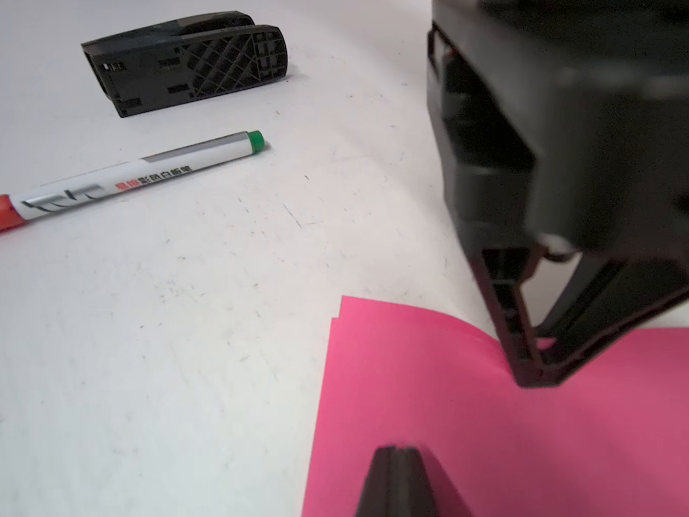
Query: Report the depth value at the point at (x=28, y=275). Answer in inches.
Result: 5.6 in
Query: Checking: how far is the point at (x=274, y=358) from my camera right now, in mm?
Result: 120 mm
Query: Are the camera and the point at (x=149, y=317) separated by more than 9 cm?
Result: yes
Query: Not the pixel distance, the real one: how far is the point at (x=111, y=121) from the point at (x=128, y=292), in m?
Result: 0.117 m
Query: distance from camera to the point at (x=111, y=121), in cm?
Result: 20.9 cm
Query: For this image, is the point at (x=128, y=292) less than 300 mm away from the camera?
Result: yes
